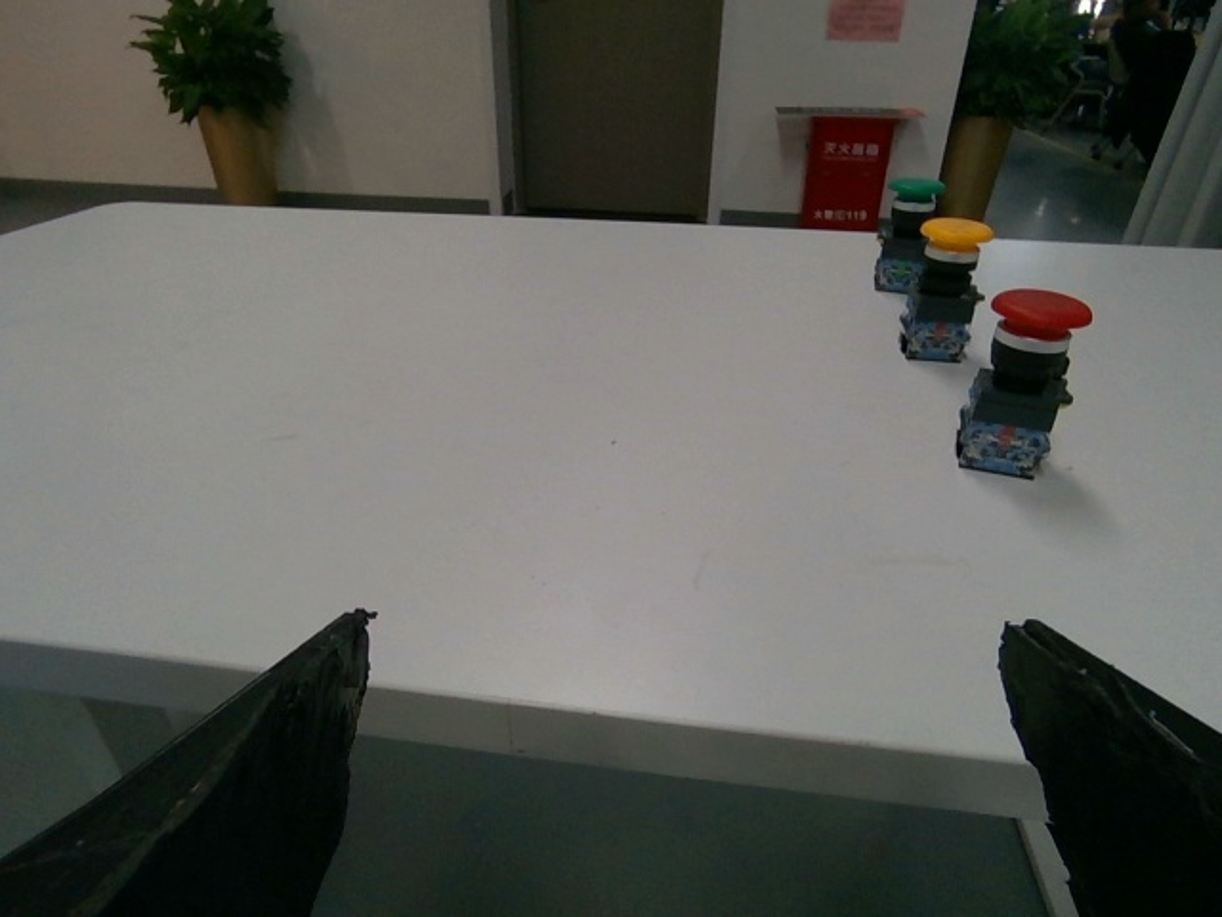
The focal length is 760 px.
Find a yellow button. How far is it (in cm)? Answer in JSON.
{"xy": [951, 234], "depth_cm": 40.9}
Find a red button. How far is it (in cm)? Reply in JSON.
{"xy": [1037, 314], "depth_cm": 29.0}
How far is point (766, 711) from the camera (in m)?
0.221
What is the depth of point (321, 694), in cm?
8.4
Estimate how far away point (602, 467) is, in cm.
34.1
